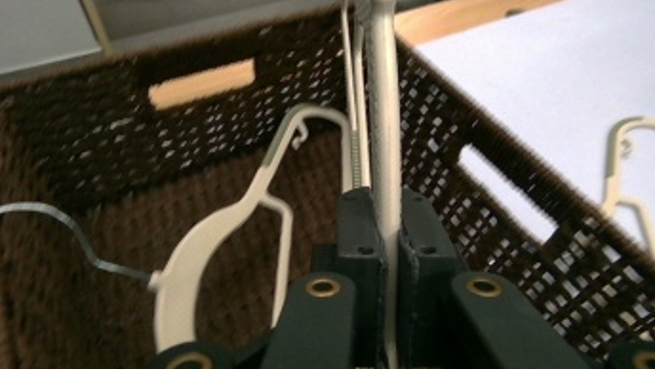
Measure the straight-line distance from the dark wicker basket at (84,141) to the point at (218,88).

184 mm.

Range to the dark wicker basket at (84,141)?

284 mm.

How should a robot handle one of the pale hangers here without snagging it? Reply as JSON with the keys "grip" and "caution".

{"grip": "Hold it firmly by a thin part of the frame", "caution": "Move slowly so the hook and arms don't catch on anything nearby"}

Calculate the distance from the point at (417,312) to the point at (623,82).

560 mm.

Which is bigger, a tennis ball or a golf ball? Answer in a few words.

A tennis ball.

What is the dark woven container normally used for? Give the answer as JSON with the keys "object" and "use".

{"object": "wicker basket", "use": "storing or carrying household items"}

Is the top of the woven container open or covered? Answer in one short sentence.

The top of the container is open.

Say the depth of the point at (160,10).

1577 mm.

